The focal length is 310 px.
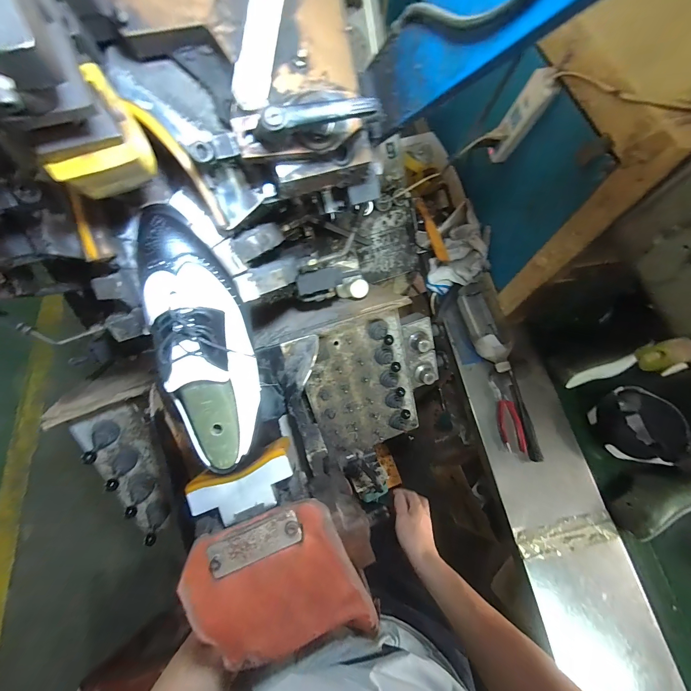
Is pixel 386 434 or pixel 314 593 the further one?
pixel 386 434

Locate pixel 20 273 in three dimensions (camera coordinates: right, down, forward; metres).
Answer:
(-0.389, -0.086, 0.375)

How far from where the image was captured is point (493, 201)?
2.480ft

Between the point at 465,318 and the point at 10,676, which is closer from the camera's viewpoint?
the point at 465,318

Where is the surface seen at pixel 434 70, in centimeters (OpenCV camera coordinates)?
(6.9, -21.4, 24.3)

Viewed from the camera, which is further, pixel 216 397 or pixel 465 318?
pixel 465 318

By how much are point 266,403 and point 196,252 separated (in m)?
0.307

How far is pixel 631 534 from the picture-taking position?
703 millimetres

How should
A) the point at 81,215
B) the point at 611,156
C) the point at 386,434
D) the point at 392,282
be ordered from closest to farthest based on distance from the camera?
the point at 81,215 < the point at 611,156 < the point at 386,434 < the point at 392,282

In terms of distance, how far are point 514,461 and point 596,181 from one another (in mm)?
572

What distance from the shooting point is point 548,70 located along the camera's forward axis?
531 millimetres

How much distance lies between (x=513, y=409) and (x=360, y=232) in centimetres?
59.2

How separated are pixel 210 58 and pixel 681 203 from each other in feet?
1.883

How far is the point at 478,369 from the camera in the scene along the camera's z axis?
2.649ft

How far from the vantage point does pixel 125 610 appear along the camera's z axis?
45.69 inches

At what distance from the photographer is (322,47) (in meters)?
0.287

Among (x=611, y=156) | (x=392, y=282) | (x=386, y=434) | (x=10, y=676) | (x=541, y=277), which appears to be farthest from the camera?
(x=10, y=676)

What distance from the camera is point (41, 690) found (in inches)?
52.80

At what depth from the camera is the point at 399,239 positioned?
876mm

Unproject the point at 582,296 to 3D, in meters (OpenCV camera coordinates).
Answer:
(0.601, -0.124, 0.795)

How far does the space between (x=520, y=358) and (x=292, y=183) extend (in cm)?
72.0

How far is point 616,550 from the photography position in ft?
2.183

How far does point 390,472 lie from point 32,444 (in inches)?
64.82
